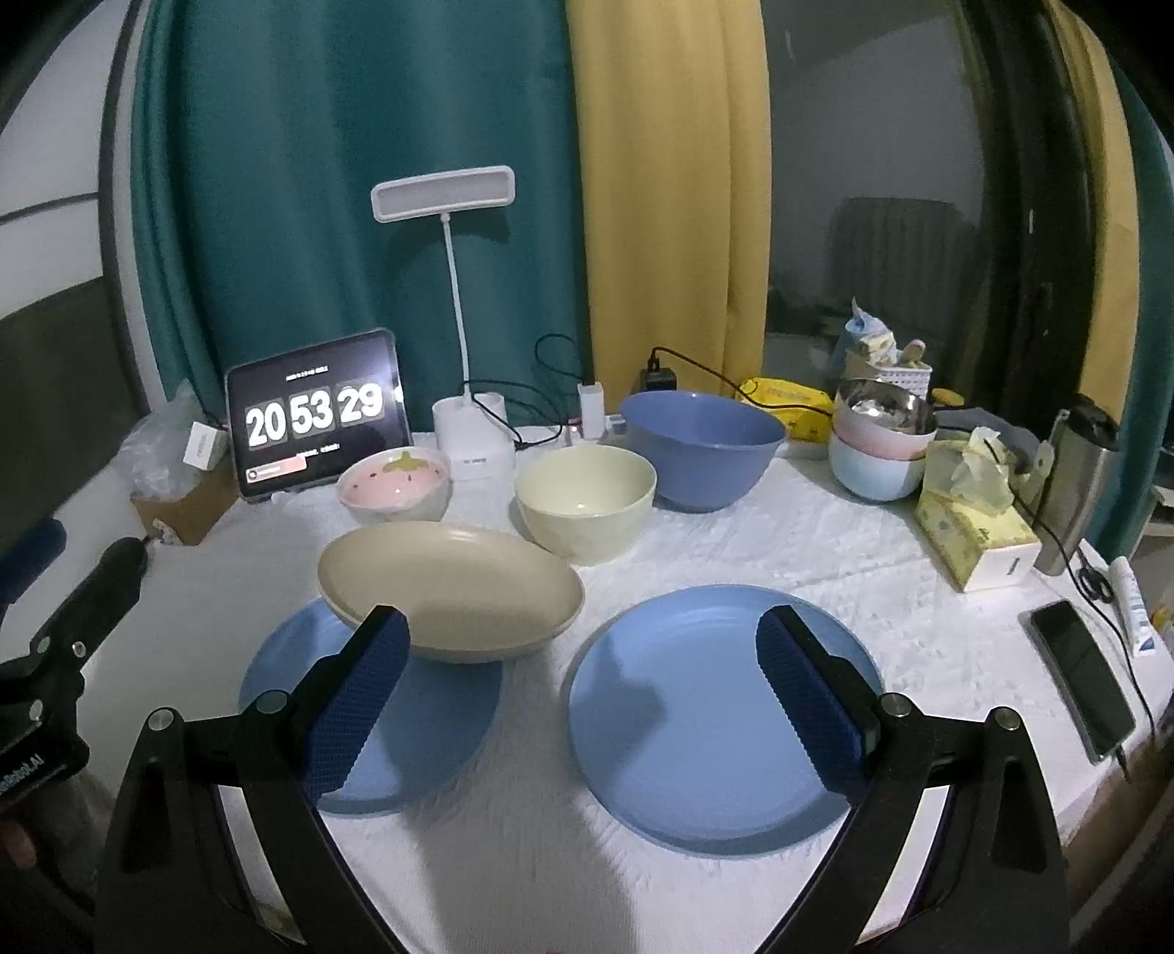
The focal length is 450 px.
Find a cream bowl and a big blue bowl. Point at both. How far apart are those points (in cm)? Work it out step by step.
Cream bowl: at (585, 501), depth: about 43.1 cm
Big blue bowl: at (706, 445), depth: about 34.8 cm
Offset in the image plane: about 10.7 cm
Depth offset = 43.1 - 34.8 = 8.3 cm
Distance = sqrt(offset in the image plane^2 + depth offset^2) = sqrt(10.7^2 + 8.3^2) = 13.5 cm
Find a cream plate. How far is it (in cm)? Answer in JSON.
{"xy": [475, 594], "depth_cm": 34.2}
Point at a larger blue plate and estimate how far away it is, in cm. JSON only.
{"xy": [687, 746], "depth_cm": 21.8}
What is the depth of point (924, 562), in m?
0.32
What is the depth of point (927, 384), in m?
0.45
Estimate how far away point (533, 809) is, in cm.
19.7
